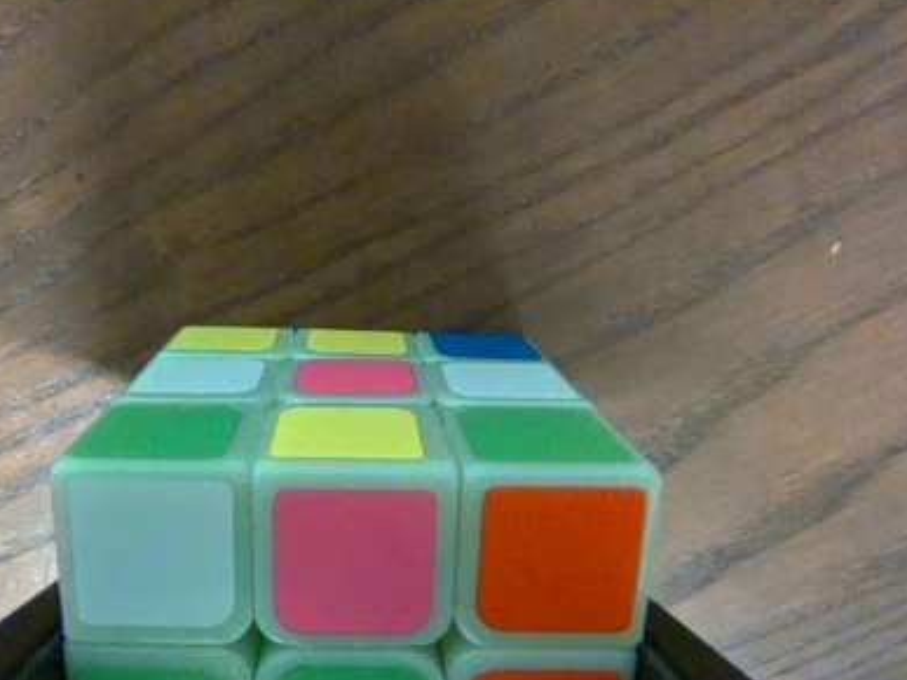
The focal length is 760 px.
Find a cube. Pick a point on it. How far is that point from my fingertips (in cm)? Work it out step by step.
Where the fingertips would meet: pixel (345, 628), depth ≈ 9.5 cm
Cube: pixel (153, 470), depth ≈ 6.9 cm
Forward = object depth - fingertip depth = 6.9 - 9.5 = -2.6 cm
Right of the fingertips ≈ -1.7 cm
Down from the fingertips ≈ -2.4 cm
Distance = √(forward² + right² + down²) = √((-2.6)² + (-1.7)² + (-2.4)²) = 3.9 cm
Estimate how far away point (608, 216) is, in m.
0.119
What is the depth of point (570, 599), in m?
0.071
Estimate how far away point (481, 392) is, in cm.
9.0
